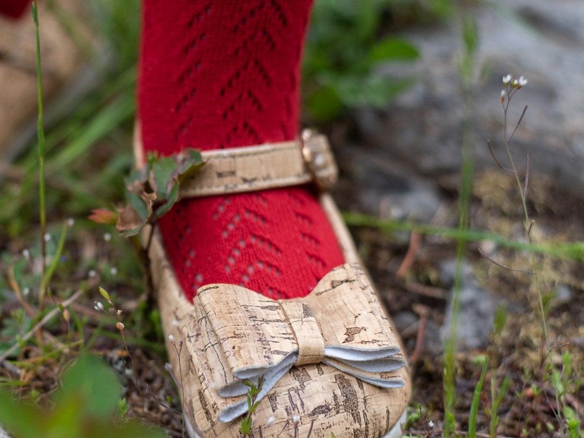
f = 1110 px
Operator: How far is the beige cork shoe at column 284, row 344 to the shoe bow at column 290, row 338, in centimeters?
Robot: 0.3 cm
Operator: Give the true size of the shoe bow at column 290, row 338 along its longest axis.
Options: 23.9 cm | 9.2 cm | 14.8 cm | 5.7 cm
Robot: 5.7 cm
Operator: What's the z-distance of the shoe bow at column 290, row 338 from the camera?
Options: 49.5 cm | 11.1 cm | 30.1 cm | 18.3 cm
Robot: 30.1 cm
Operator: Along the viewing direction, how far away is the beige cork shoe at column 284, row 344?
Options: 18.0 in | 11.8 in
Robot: 11.8 in
